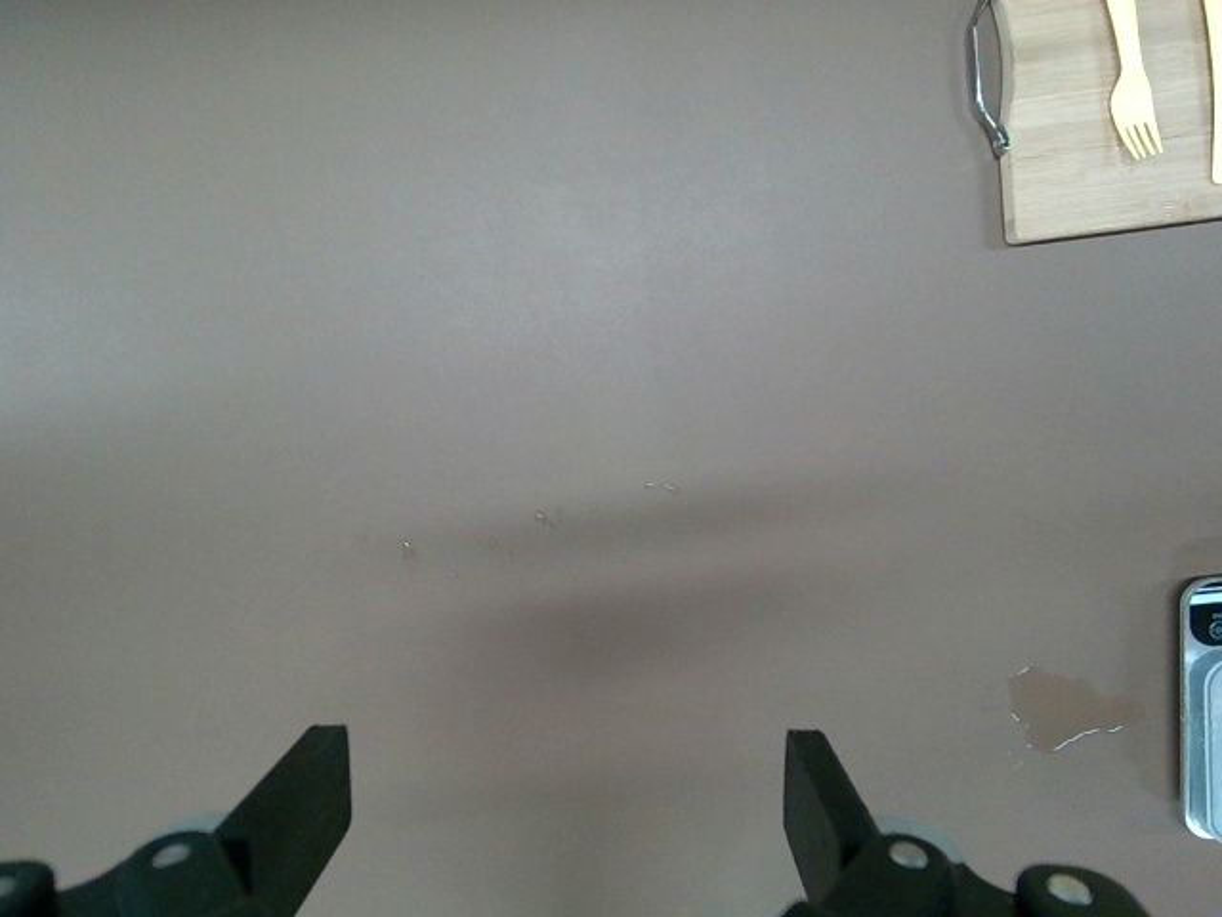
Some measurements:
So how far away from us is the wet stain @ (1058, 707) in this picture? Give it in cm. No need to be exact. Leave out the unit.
56

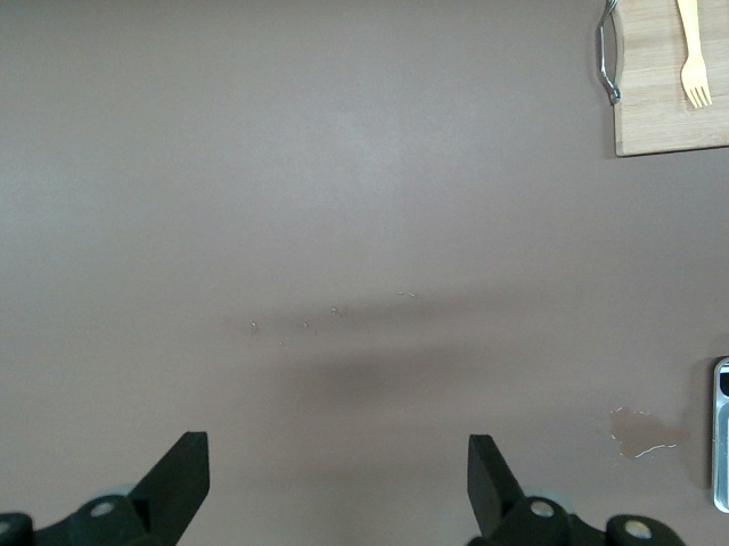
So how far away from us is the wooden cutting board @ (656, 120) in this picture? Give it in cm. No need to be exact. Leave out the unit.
50

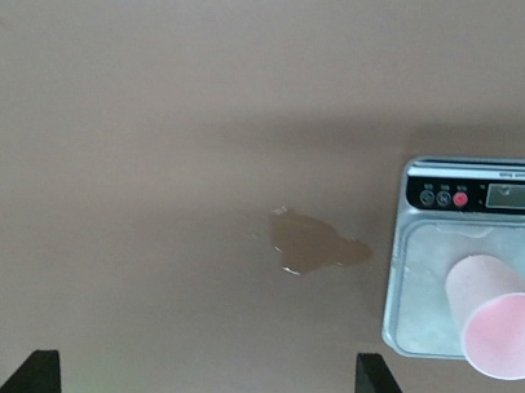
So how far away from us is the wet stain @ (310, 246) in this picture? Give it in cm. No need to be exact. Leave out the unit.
49

